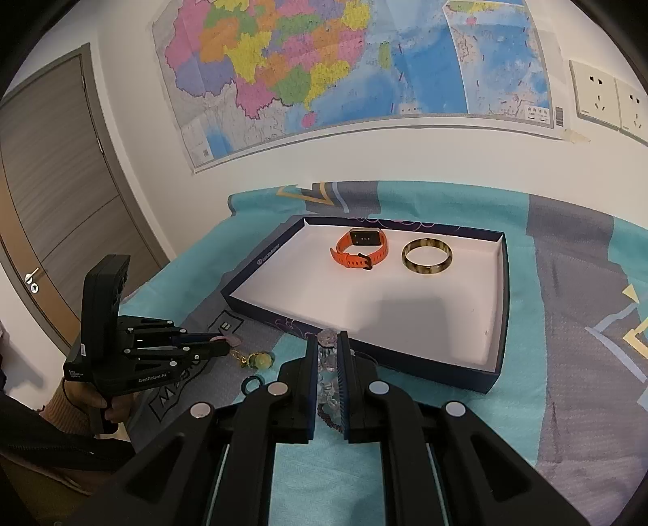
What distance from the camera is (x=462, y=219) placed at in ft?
1.098

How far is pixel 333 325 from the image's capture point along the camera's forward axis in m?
0.241

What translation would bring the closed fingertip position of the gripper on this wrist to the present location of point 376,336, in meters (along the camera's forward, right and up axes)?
(0.089, 0.045, -0.014)

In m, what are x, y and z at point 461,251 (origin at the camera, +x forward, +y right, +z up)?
(0.270, 0.166, 0.036)

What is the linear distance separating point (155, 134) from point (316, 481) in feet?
3.610

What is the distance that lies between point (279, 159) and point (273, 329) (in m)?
0.391

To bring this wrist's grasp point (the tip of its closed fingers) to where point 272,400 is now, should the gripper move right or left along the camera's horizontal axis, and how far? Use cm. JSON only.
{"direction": "left", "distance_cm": 1.8}

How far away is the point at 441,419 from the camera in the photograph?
0.063 m

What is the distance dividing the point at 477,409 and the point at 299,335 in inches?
6.79

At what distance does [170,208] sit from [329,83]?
3.223 feet

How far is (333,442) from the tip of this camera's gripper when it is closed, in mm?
86

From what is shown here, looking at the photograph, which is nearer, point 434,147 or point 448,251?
point 448,251

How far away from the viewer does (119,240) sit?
40.07 inches

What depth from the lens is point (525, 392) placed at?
129mm

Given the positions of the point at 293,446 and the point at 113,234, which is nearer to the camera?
the point at 293,446

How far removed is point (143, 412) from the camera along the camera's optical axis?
0.654ft

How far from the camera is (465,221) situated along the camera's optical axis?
33.2 cm

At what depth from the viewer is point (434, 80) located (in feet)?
0.789

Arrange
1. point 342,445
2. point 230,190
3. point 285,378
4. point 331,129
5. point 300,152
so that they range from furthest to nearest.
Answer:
1. point 230,190
2. point 300,152
3. point 331,129
4. point 342,445
5. point 285,378

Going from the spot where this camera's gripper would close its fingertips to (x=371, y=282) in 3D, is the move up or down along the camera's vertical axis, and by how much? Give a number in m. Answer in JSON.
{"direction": "up", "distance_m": 0.034}

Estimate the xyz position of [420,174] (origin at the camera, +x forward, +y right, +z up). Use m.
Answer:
(0.355, 0.155, 0.171)

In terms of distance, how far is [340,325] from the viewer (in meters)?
0.239

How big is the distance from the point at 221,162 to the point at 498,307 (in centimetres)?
69.7

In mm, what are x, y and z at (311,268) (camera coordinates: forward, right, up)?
(323, -18, 15)

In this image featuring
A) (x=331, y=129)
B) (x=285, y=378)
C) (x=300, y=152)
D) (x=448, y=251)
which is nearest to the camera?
(x=285, y=378)

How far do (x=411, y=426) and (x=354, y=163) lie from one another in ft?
1.410

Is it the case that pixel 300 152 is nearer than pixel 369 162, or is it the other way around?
pixel 369 162
